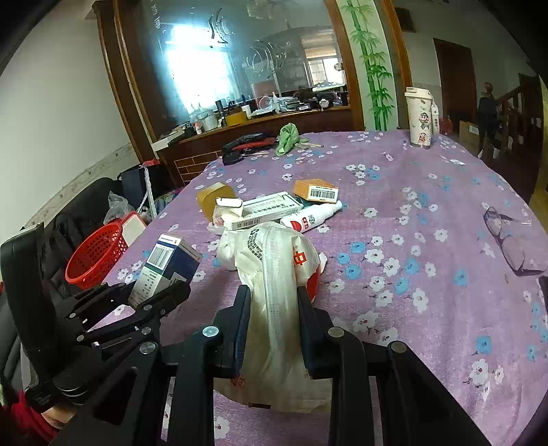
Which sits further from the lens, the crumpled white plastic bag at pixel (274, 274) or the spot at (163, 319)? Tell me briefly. The spot at (163, 319) is farther.
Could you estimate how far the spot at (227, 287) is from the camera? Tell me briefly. Close to 257 mm.
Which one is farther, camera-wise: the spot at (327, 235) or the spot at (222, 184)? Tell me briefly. The spot at (222, 184), by depth.
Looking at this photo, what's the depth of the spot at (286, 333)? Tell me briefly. Close to 95 mm.
